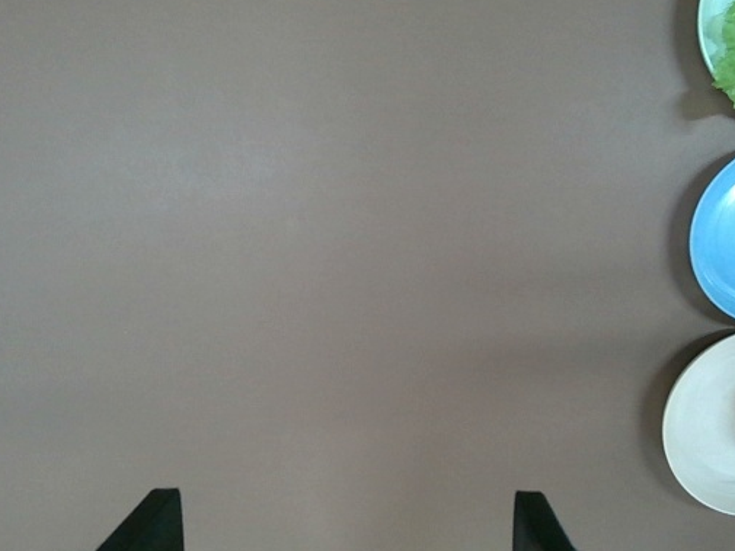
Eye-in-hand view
> At what distance from the camera does the point at (76, 141) appear?
[1] 631 mm [2] 997 mm
1
> Estimate the camera's range to the point at (664, 96).
[1] 349 mm [2] 597 mm
2
> The point at (689, 137) — depth?
[1] 1113 mm [2] 600 mm
2
> i need the depth for the point at (67, 436)
[1] 671 mm [2] 336 mm [3] 1339 mm
1
> I'd like the distance from the camera to the point at (367, 3).
[1] 1295 mm [2] 600 mm [3] 6030 mm [4] 2794 mm
2
> From the camera, how far is the point at (603, 311)?
[1] 624 mm [2] 342 mm
1
> Is the point at (204, 112) nearer than 400 mm to the camera or not?
[1] No [2] Yes
1
> How far is the point at (67, 436) to the point at (603, 311)?
[1] 644 mm [2] 427 mm
1
